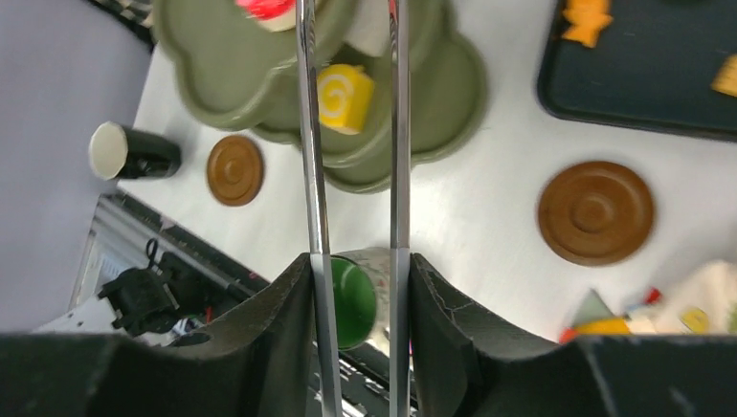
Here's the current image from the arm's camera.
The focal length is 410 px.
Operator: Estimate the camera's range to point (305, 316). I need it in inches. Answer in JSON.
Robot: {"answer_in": 4.3}
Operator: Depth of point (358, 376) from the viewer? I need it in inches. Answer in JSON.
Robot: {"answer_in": 21.4}
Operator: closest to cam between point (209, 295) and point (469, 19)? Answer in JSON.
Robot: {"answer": "point (469, 19)"}
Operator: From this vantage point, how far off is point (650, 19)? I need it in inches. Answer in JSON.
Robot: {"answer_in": 16.2}
